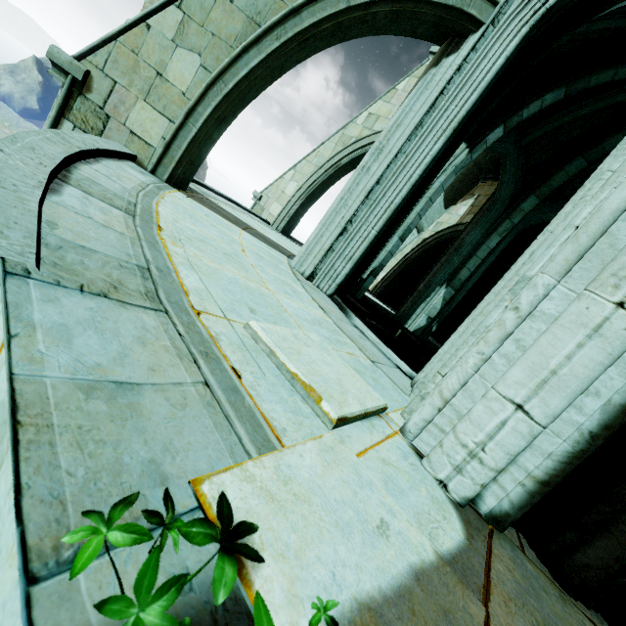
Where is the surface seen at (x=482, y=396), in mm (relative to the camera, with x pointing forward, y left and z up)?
(1727, -936, -461)

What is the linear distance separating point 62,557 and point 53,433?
0.89 feet

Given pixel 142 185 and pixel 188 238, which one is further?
pixel 142 185

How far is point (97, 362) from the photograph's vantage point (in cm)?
97

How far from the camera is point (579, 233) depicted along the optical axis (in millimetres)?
1723

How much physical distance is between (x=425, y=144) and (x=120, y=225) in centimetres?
434

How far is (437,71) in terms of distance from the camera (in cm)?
460

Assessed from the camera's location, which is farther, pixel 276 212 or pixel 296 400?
pixel 276 212

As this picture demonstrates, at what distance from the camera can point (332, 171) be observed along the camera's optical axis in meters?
9.77

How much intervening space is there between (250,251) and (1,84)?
214 feet

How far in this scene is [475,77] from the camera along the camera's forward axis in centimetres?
439

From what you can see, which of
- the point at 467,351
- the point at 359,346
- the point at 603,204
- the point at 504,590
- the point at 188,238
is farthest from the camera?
the point at 359,346

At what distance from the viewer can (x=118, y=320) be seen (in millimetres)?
1208

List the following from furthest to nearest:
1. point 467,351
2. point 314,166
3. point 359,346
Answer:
point 314,166 → point 359,346 → point 467,351

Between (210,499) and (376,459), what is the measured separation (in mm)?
983

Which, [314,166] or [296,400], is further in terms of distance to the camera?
[314,166]

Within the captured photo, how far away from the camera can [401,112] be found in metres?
4.79

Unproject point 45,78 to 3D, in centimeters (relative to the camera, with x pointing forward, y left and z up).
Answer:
(4634, 3961, 3469)

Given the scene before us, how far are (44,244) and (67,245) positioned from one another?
11 cm

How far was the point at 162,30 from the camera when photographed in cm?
405

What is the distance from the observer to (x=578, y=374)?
151 cm

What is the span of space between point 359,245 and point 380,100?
6809 millimetres

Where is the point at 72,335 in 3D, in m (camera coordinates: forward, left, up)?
(1.00, 0.76, -0.07)
